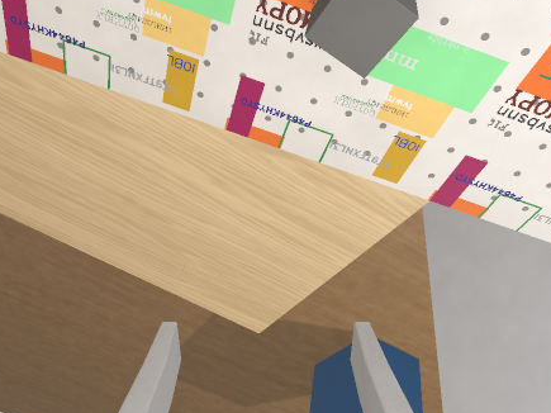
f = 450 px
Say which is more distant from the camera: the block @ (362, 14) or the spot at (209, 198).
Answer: The spot at (209, 198).
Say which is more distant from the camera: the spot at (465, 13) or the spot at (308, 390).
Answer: The spot at (308, 390).
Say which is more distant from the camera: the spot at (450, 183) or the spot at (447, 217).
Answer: The spot at (447, 217).
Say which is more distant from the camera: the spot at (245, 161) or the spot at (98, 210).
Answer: The spot at (98, 210).
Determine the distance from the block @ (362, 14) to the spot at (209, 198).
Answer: 0.250m.
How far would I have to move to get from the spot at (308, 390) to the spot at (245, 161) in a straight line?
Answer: 2.308m.
